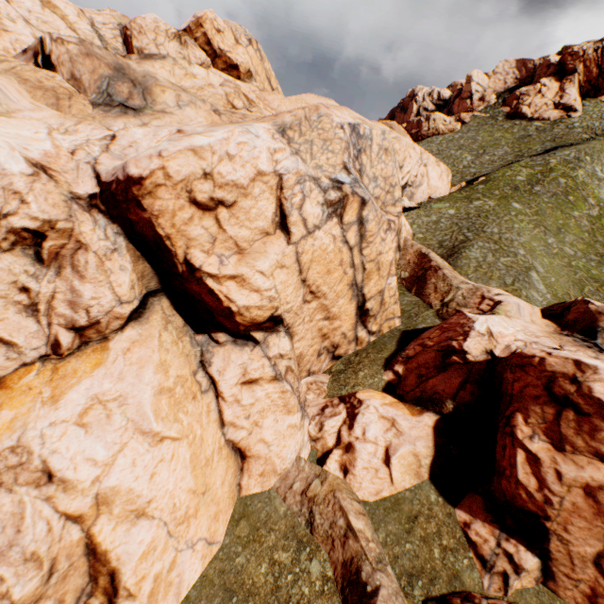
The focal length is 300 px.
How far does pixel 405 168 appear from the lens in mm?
33875

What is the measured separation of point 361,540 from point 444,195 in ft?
132

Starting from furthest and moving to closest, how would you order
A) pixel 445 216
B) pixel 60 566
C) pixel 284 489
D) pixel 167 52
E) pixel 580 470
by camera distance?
pixel 445 216 > pixel 167 52 > pixel 284 489 > pixel 580 470 > pixel 60 566

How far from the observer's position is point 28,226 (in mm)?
11453

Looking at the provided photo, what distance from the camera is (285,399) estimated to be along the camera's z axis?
15.5 m

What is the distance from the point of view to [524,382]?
1402 cm

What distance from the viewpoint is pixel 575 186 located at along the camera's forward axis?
123 ft

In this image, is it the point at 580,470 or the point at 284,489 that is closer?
the point at 580,470

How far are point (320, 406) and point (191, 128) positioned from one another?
17289 millimetres

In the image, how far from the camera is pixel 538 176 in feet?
127

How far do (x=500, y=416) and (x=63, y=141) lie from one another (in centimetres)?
2514

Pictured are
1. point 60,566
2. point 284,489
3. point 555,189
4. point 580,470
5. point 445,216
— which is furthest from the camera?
point 555,189

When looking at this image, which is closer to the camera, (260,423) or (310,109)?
(260,423)

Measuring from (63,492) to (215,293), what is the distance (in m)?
8.72

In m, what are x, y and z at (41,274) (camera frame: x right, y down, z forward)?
(-10.50, -1.12, 12.16)

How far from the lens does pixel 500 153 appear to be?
56250 mm

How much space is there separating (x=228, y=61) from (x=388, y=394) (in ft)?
120

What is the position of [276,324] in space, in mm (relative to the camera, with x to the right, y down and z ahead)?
(-1325, 1132, 15414)

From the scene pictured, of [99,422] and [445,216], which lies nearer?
[99,422]

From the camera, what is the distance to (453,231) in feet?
105

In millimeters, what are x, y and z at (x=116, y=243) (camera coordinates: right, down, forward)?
(-8146, -2549, 13266)

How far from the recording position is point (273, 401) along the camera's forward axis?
15367 mm

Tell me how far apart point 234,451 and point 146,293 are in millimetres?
8698
